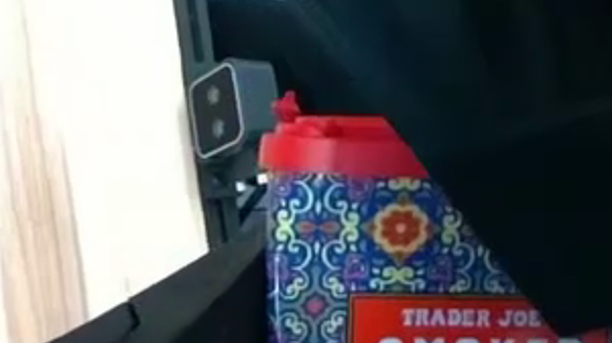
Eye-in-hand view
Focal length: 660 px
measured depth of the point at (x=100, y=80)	36.5 centimetres
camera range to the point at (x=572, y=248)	7.9 centimetres
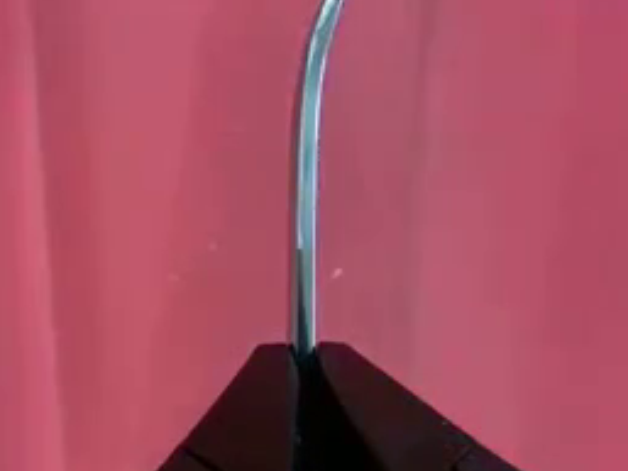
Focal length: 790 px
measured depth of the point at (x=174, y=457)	7.3 centimetres
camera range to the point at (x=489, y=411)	19.2 centimetres
